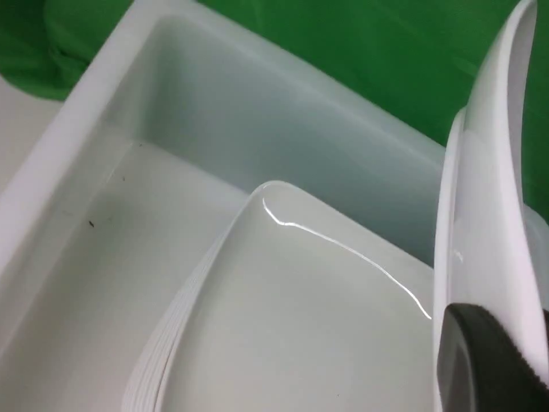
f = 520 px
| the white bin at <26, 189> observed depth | 277 mm |
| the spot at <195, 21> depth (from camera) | 373 mm |
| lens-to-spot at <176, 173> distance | 480 mm |
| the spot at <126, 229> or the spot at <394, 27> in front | the spot at <394, 27> |
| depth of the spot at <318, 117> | 404 mm |
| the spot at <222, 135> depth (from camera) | 446 mm |
